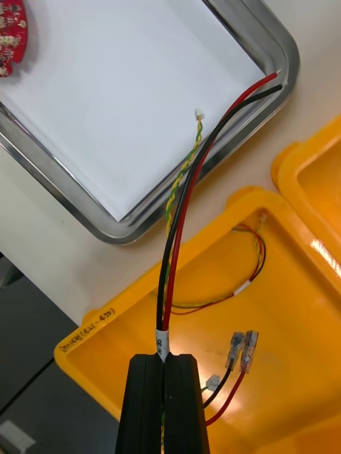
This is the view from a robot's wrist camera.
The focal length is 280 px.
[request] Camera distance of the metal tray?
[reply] 23.4 cm
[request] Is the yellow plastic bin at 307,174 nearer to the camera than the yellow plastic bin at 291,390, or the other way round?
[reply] the yellow plastic bin at 307,174
